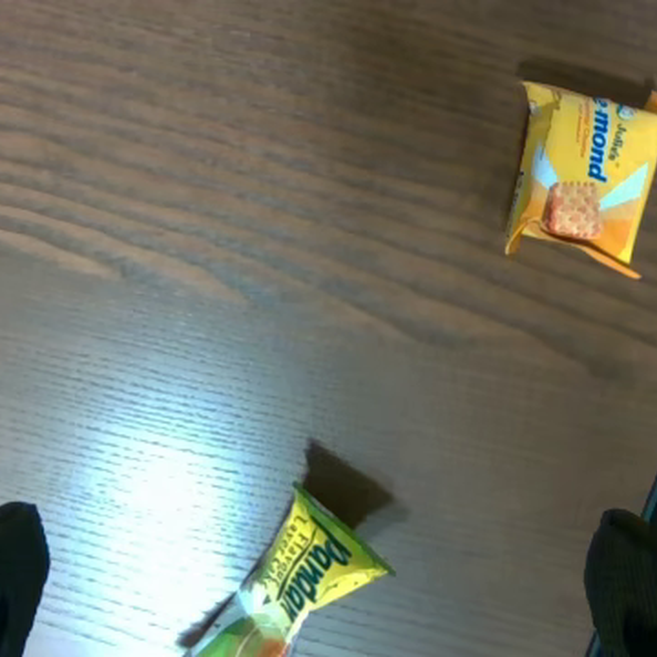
* **the yellow biscuit packet at (584, 168) forward distance from tips along the tool axis:** 6.6 inches.
* **left-right and up-down from the tool axis to the yellow biscuit packet at (584, 168):** Right 4.3 inches, up 1.0 inches.
